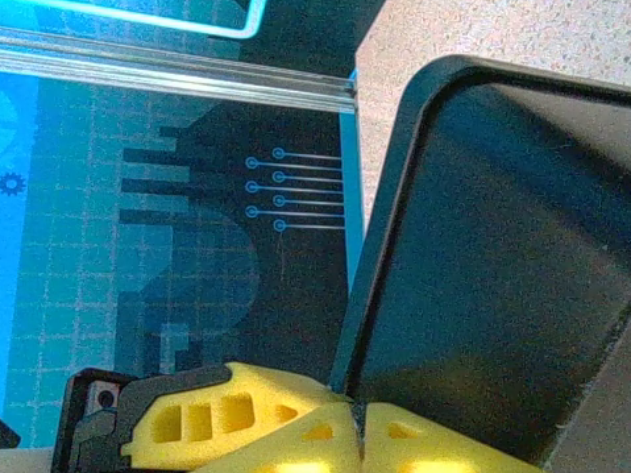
Estimate depth: the spot at pixel column 160, row 333. Round it.
66 cm

In this picture, how far from the camera is the spot at pixel column 62, row 52? Round it.
69 cm

distance camera the spot at pixel column 7, row 268
Round it.
64 cm

Give me the depth of the spot at pixel column 215, row 414. Round it.
15 cm

Tell me how far into the scene the spot at pixel column 480, row 33 sits, measured from the camera. Round it.
42 cm

